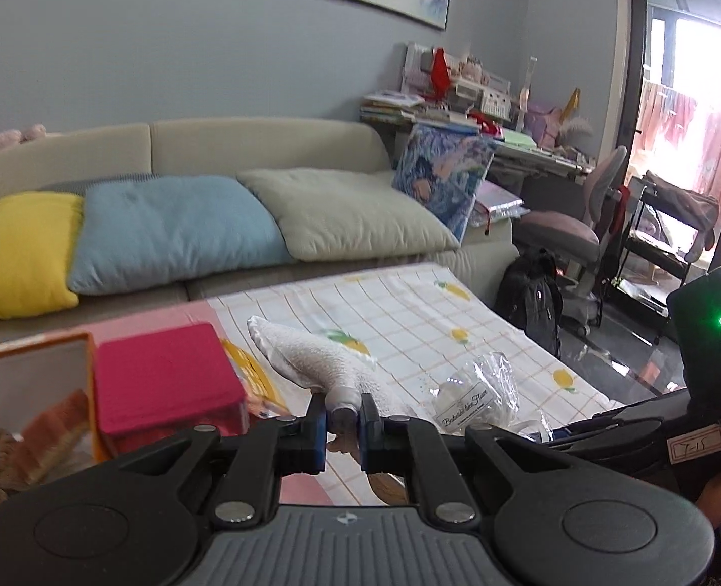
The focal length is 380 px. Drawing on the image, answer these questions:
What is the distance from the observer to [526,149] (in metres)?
1.36

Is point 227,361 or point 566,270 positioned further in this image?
point 566,270

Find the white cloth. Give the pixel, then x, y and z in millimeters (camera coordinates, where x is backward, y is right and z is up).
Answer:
[317,362], at (-151, -18, -28)

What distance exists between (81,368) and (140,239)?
0.33 metres

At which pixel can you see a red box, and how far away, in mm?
(166, 375), 267 mm

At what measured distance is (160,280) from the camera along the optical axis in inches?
23.12

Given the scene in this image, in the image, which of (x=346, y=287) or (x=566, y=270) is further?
(x=566, y=270)

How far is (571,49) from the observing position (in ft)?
5.51

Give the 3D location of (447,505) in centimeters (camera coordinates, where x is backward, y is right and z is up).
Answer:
(-5.9, 1.6, -3.8)

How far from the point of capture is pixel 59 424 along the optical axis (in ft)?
0.66

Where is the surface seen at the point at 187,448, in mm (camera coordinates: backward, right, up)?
(-81, -43, -38)

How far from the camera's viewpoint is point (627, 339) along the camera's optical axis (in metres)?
1.73

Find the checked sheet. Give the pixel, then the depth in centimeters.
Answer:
(425, 319), 63.5 centimeters

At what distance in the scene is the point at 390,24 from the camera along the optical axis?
4.830ft

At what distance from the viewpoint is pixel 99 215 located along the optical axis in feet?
1.92

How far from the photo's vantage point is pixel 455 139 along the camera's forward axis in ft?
3.35

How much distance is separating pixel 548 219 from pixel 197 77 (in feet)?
5.27

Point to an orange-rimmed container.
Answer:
(17, 375)

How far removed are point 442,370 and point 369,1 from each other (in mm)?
1677

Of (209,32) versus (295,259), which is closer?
(295,259)

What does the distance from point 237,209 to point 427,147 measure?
0.65 m
